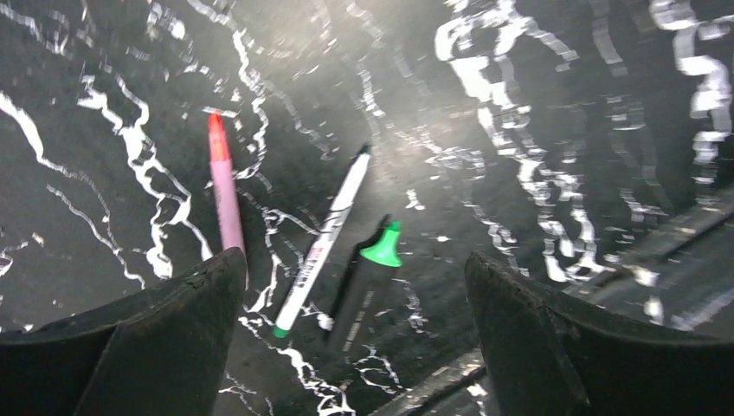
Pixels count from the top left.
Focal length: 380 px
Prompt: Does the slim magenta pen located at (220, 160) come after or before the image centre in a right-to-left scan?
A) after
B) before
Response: A) after

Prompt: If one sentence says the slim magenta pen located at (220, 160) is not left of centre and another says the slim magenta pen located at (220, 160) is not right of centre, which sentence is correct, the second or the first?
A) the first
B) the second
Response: B) the second

